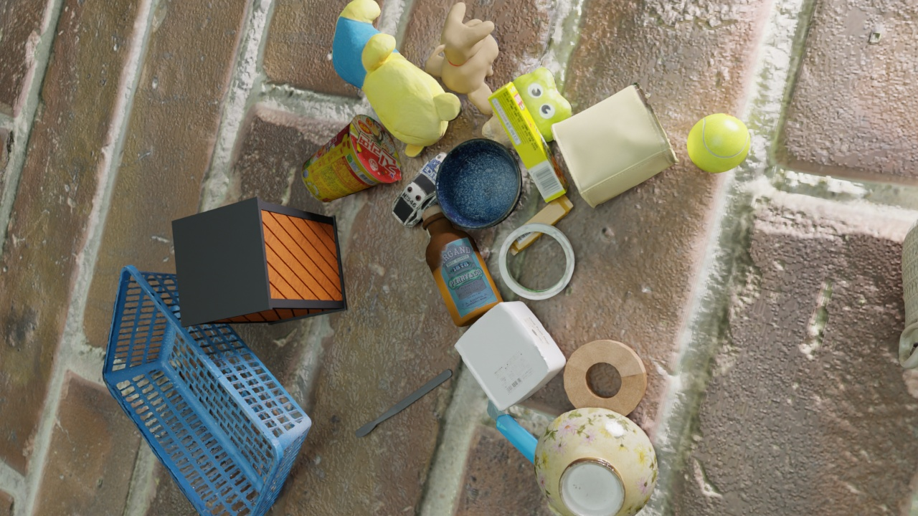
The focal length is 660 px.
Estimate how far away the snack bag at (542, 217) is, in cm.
83.0
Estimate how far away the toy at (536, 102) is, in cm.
83.5
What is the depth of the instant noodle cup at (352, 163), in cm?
91.0
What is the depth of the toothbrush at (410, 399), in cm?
89.1
